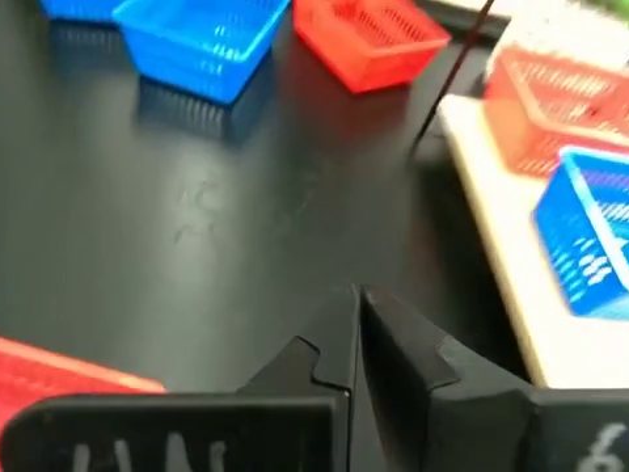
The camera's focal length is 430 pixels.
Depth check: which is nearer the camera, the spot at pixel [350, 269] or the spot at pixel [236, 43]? The spot at pixel [350, 269].
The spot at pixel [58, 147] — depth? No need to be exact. ~13 inches.
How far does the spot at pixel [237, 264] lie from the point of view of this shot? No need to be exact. ~12 inches.
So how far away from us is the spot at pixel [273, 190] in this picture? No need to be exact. ~13 inches.
